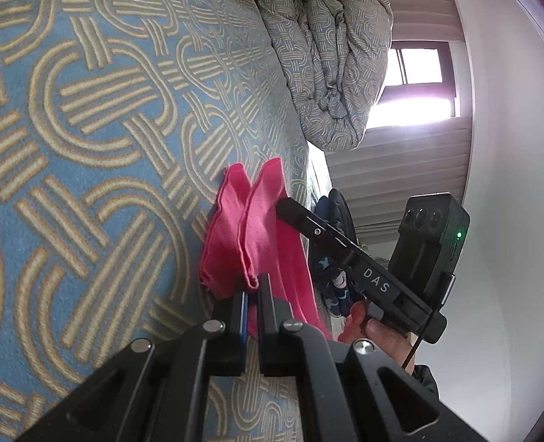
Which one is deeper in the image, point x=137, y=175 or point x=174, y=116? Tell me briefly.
Point x=174, y=116, I'd say.
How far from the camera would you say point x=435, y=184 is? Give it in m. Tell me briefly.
Roughly 2.220 m.
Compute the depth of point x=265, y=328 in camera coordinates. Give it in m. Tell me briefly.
Roughly 0.077 m.
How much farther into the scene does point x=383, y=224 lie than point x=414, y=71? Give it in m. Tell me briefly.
By about 1.186 m.
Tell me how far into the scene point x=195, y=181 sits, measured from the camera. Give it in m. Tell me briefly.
Roughly 0.120 m from the viewpoint.
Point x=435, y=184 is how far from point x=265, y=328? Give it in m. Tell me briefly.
Estimated: 2.939 m.
